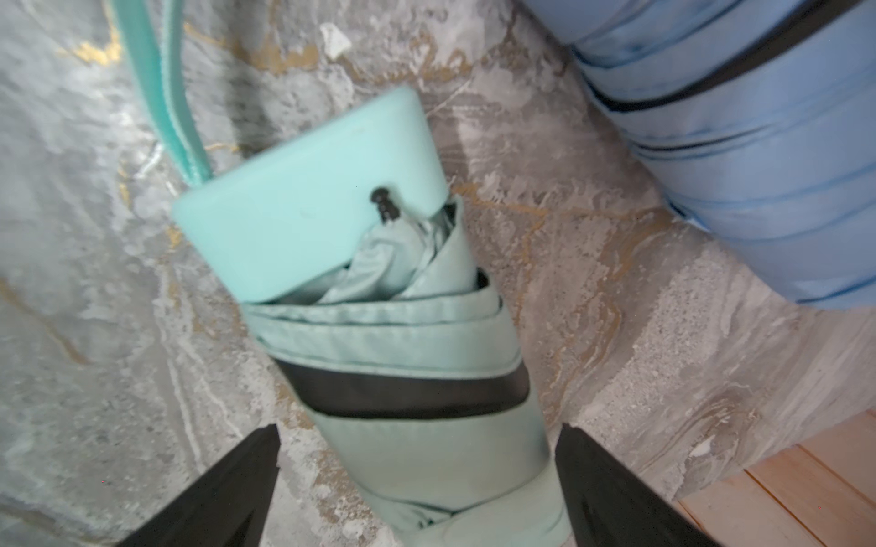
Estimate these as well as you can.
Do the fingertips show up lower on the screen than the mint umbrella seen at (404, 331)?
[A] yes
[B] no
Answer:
A
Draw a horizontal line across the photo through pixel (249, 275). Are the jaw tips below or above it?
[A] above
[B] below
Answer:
B
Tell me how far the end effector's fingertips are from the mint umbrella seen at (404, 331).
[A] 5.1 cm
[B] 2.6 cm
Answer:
A
